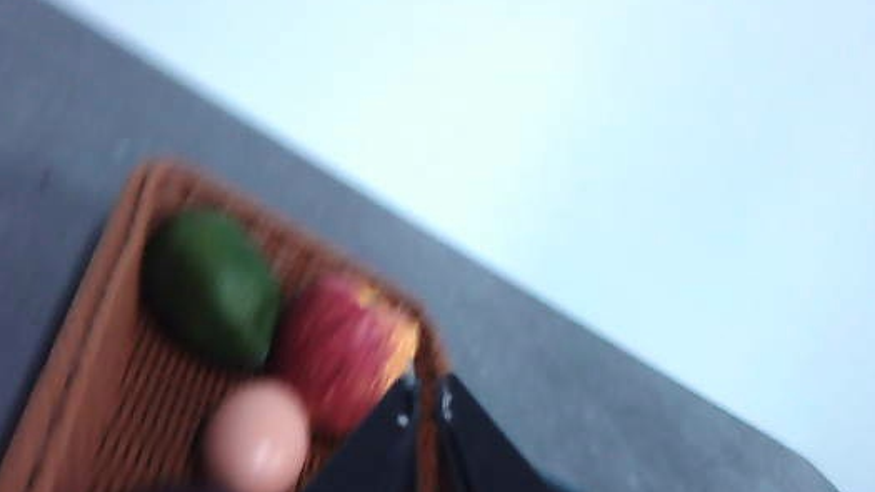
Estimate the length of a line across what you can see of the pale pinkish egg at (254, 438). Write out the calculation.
True size ≈ 4.3 cm
Edge pixels: (214, 412), (300, 469)
Size in the image = √((300 - 214)² + (469 - 412)²) = 103 px
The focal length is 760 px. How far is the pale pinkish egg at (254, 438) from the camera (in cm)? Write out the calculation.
Distance = focal length · true size / size in the image = 760 · 4.3 / 103 = 31.7 cm
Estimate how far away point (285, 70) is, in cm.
71.5
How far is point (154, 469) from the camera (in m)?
0.31
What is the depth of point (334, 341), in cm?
36.4
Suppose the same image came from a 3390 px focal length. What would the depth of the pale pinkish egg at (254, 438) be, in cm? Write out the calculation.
Distance = focal length · true size / size in the image = 3390 · 4.3 / 103 = 141.5 cm
